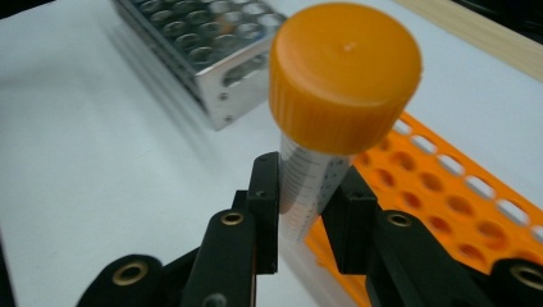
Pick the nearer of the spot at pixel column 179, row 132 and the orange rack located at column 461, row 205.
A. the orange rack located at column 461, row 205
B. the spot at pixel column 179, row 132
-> A
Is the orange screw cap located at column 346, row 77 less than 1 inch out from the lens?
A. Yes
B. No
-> B
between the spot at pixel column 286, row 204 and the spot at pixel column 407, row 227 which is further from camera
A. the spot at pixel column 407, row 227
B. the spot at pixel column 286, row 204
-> B
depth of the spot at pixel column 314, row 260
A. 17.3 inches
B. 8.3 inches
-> B
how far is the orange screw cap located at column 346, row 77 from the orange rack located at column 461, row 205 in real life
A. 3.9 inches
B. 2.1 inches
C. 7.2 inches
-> C
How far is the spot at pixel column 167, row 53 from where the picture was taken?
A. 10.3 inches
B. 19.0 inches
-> A
